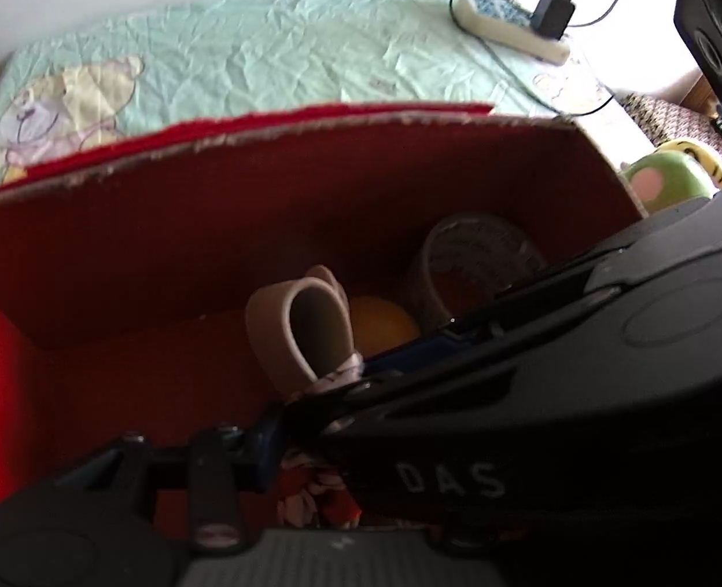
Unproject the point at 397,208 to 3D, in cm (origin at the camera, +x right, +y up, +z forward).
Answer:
(1.7, 4.0, 20.2)

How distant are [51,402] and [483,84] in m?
0.471

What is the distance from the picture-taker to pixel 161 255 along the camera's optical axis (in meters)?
0.164

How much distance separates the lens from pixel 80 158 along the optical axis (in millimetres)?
112

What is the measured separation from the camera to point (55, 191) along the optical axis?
110mm

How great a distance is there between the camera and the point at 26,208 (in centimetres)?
10.8

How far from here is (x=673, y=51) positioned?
0.752m

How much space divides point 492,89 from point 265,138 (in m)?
0.367

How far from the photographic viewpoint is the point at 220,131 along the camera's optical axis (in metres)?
0.127

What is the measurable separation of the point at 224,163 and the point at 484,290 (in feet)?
0.619

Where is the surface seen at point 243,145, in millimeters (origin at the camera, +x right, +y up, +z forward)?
(-38, 48, 131)

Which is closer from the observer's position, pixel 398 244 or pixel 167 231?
pixel 167 231

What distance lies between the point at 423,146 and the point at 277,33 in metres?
0.327

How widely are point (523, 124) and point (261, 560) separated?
7.37 inches

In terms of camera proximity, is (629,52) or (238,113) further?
(629,52)

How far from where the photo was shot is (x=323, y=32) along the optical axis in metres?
0.403

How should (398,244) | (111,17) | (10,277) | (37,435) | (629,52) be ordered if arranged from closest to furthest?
(10,277), (37,435), (398,244), (111,17), (629,52)

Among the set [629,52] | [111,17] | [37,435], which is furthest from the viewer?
[629,52]

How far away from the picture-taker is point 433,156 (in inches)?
6.87

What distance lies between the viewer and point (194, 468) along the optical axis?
0.080m

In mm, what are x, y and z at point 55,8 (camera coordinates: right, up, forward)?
(-343, 329, 314)

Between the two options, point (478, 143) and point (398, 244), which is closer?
point (478, 143)

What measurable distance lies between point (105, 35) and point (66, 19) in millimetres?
73
